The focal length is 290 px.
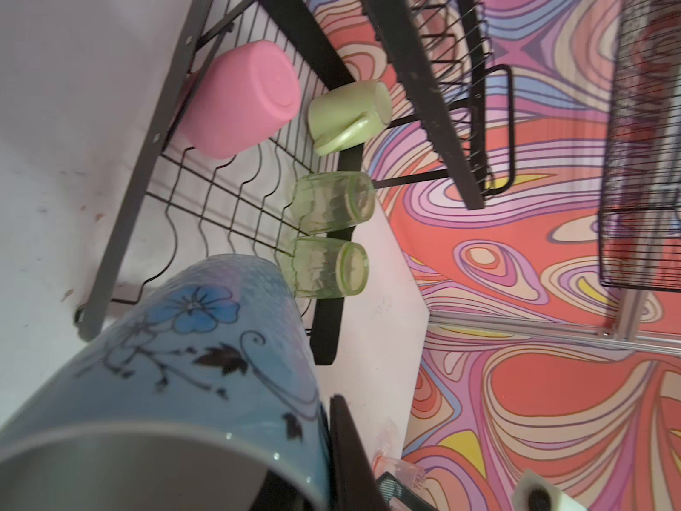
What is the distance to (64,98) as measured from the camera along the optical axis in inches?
8.29

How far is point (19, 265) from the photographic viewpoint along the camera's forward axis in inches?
7.45

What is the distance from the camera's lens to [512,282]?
0.779 m

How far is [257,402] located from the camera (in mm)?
59

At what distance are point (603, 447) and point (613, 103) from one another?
0.637 metres

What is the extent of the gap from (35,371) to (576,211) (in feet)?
2.631

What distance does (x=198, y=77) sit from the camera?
0.725ft

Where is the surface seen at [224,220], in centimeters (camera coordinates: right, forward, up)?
(-13.0, 30.8, 3.6)

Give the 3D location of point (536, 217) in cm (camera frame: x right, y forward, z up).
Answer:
(39.9, 62.4, 7.3)

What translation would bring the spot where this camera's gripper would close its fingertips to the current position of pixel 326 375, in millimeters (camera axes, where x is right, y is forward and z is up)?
(-17, 397, -142)

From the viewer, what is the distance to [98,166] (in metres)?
0.229

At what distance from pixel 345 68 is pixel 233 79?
0.276 m

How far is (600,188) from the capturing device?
50.4 cm

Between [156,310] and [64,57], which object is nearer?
[156,310]

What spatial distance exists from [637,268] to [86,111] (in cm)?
83.8

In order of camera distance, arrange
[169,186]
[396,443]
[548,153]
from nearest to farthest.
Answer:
[169,186], [548,153], [396,443]

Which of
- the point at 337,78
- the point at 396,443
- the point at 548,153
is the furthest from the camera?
the point at 396,443

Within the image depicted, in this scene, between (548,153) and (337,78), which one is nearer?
(337,78)

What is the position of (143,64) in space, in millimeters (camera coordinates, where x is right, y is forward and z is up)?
(-192, 259, 173)

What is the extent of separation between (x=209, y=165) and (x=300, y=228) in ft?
0.503

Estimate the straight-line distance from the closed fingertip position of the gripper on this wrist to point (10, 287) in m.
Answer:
0.247

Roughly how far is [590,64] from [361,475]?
0.582 metres

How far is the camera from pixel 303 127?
0.419 meters

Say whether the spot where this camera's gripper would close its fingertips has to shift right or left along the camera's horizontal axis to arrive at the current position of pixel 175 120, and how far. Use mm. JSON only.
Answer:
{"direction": "left", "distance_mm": 126}

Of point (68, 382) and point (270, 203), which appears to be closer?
point (68, 382)

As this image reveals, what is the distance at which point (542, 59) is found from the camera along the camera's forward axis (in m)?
0.436

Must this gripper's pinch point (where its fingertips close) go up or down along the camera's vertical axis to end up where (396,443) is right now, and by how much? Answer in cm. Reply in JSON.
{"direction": "down", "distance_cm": 37.7}
